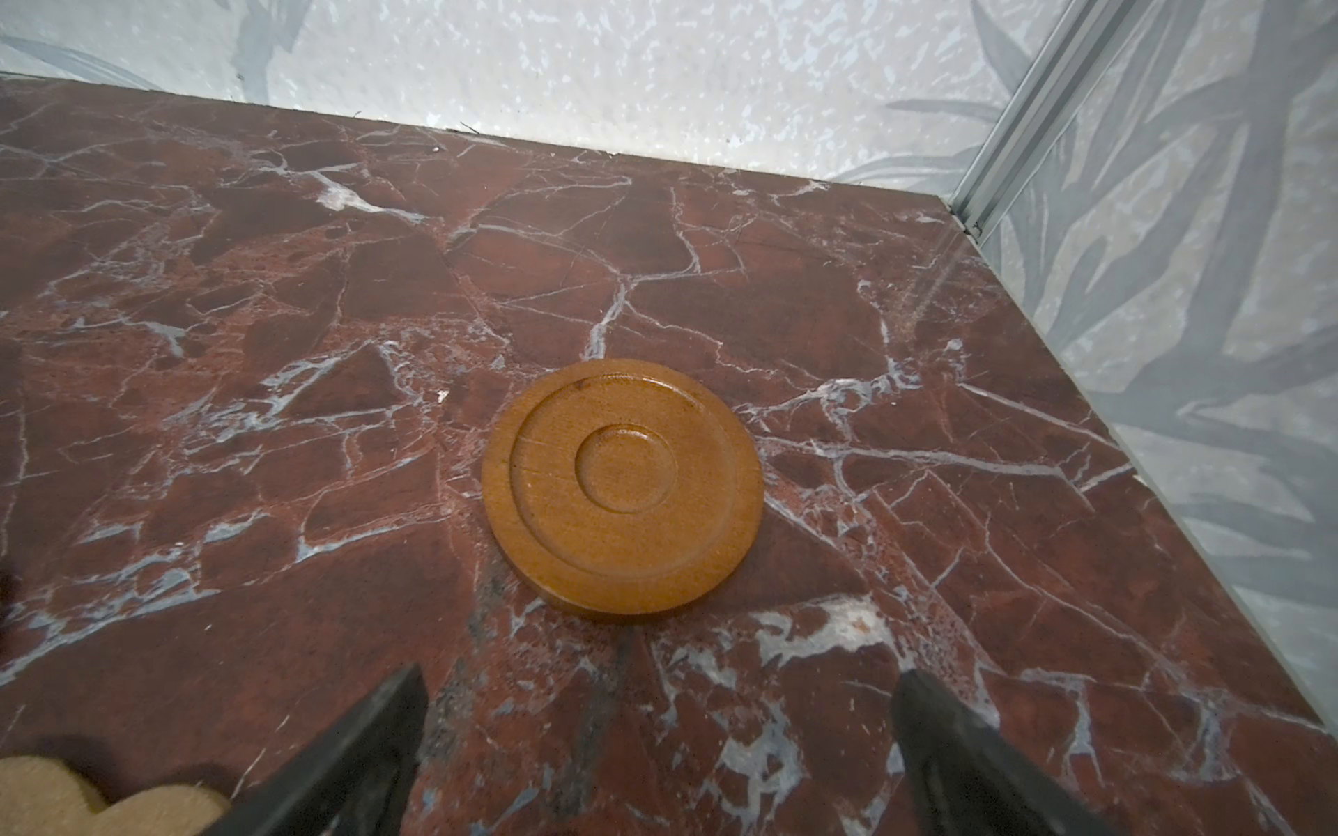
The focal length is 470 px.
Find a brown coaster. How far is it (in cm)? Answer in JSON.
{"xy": [620, 460], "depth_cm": 19.1}
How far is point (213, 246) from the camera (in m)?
0.245
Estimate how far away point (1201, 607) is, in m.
0.196
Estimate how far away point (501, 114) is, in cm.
38.4
